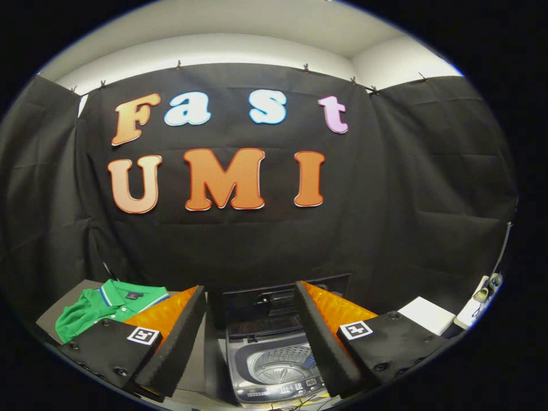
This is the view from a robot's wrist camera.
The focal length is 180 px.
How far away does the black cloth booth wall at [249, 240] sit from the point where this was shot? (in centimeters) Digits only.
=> 90.6
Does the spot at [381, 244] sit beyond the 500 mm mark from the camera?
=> yes
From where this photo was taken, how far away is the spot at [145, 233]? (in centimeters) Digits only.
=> 75.6
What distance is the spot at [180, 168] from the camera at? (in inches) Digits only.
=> 29.9
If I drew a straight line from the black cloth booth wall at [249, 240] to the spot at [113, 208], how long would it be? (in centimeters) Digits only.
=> 75.8
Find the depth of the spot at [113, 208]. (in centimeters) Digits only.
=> 67.4
